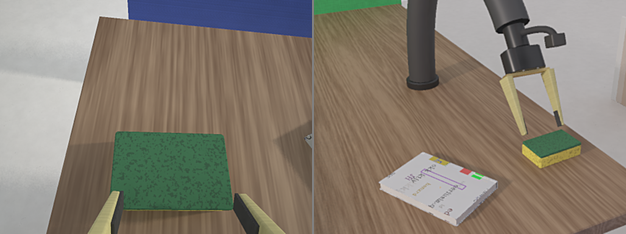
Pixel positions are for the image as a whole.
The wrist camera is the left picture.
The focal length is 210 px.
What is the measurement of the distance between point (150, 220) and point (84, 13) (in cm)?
131.5

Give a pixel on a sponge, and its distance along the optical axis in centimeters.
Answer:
(171, 171), 17.6 centimeters

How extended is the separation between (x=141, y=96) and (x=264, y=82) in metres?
0.15

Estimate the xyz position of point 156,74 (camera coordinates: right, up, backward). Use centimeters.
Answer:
(0.0, 5.0, -25.0)

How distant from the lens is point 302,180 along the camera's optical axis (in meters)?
0.21

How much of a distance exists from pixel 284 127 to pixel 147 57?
175 mm

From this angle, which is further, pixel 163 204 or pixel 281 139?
pixel 281 139

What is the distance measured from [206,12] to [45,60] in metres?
0.83

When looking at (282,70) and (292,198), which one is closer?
(292,198)

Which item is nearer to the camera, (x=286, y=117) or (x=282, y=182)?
(x=282, y=182)

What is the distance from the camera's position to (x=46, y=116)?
94.8 cm

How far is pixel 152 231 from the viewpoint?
0.18 metres

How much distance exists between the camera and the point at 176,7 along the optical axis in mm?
616

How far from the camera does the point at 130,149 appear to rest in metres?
0.18

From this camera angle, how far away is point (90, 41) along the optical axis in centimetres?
114.6

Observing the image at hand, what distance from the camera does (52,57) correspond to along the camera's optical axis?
108.3cm

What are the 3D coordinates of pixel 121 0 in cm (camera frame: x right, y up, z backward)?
(-20.9, 70.9, -129.6)

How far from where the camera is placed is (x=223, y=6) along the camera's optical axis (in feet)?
1.98
